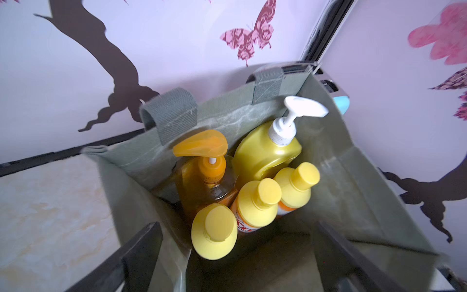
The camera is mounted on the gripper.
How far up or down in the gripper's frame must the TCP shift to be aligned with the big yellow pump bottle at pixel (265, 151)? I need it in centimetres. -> For the arm to point straight at the big yellow pump bottle at pixel (265, 151), its up/down shift in the gripper's own frame is 3.7 cm down.
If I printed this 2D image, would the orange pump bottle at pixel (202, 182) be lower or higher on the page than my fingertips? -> The orange pump bottle at pixel (202, 182) is higher in the 2D image.
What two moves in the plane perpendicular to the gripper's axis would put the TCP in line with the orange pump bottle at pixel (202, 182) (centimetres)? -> The in-plane displacement from the gripper axis to the orange pump bottle at pixel (202, 182) amounts to 4.5 cm left and 5.7 cm down.
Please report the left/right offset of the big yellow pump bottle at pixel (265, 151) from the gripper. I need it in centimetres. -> Roughly 4.6 cm right for the big yellow pump bottle at pixel (265, 151).
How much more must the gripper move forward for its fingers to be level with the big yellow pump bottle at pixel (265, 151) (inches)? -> 5.9 in ahead.
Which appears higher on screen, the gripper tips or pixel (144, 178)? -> In the camera image, pixel (144, 178) appears higher than the gripper tips.
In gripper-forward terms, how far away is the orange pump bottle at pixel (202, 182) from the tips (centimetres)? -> Around 10.9 cm forward.
